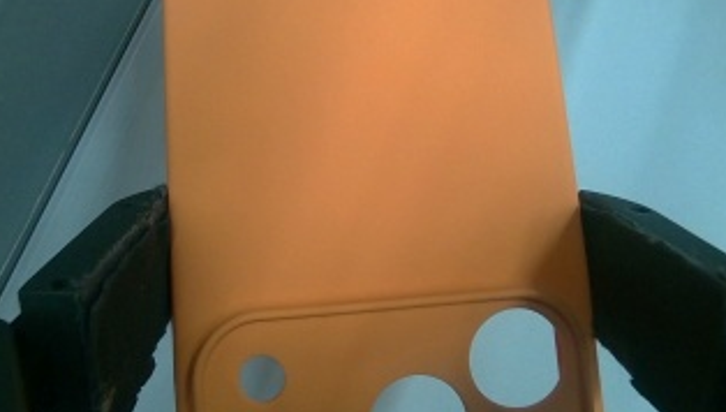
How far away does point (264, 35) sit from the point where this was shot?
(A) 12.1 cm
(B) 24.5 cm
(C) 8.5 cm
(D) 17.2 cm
C
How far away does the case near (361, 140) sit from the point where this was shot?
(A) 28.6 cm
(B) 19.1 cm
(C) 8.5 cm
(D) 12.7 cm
C
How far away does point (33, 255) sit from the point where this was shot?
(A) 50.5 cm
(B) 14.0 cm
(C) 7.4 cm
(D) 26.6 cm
B
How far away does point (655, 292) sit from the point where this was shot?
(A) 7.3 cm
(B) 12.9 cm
A
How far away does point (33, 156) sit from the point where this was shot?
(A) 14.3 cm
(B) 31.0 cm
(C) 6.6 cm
A
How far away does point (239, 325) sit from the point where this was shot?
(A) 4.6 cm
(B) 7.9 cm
B
